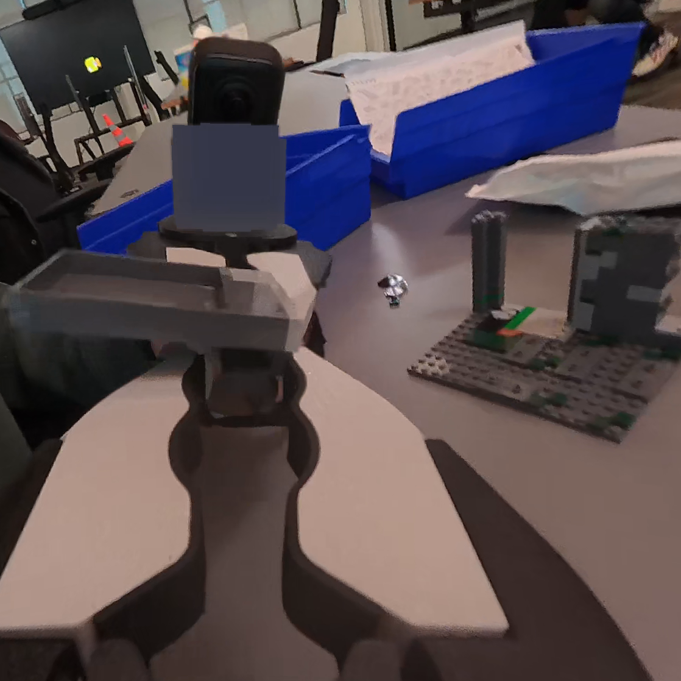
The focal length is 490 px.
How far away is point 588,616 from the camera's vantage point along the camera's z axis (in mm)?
69

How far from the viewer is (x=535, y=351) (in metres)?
0.346

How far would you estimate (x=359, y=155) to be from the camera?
57.1cm

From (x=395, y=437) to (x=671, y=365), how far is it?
273 mm

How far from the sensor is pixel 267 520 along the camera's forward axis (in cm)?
26.7

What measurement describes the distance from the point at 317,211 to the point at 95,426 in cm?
48.0

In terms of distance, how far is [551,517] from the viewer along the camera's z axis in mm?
248

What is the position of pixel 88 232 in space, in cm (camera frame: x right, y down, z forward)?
(-29.6, -12.5, 53.6)

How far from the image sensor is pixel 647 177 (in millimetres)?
457

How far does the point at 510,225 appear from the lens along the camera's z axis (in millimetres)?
532

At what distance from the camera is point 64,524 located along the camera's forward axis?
67 mm

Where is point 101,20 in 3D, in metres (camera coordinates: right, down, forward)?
(-2.381, -3.116, 4.737)

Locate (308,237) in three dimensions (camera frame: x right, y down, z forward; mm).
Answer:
(-42, -109, 546)

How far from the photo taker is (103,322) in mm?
97
